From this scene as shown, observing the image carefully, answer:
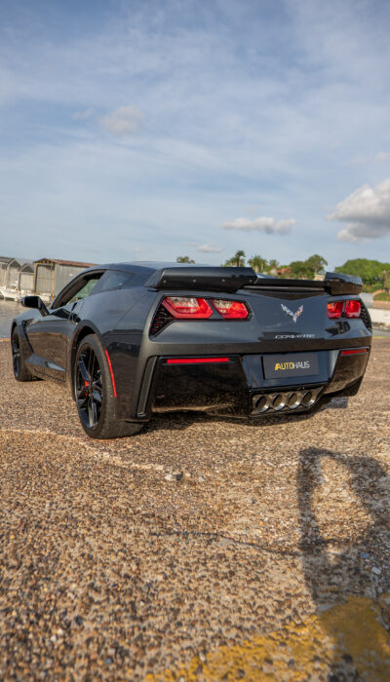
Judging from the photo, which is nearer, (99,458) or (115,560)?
(115,560)

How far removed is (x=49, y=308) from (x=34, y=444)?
1.98 m

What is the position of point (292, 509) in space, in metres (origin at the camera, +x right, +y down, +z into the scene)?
(0.48, 0.82, 2.37)

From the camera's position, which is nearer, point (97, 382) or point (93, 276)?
point (97, 382)

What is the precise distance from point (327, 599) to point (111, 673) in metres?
0.76

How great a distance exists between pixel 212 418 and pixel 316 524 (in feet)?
5.86

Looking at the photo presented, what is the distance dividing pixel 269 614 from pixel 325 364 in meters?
1.93

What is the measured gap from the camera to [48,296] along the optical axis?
44375 millimetres

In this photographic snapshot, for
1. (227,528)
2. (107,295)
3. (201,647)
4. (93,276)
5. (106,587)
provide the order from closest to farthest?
(201,647) < (106,587) < (227,528) < (107,295) < (93,276)

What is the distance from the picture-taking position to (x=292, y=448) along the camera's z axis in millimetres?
3289

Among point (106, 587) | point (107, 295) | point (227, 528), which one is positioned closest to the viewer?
point (106, 587)

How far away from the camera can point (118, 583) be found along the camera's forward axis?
68.2 inches

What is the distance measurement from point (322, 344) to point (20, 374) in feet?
11.9

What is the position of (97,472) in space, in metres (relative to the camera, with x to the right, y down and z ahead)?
(-0.56, 0.75, 2.78)

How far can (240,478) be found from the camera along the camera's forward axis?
8.96 feet

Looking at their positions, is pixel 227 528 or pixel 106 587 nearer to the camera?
pixel 106 587

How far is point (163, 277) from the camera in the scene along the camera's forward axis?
110 inches

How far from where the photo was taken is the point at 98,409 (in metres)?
3.38

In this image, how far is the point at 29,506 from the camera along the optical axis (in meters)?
2.30

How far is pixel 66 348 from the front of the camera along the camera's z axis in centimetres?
403

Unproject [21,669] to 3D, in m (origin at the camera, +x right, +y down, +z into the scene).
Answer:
(-0.48, 0.91, 1.35)

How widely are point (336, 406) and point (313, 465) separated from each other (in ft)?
5.97

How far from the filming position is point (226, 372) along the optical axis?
9.41ft
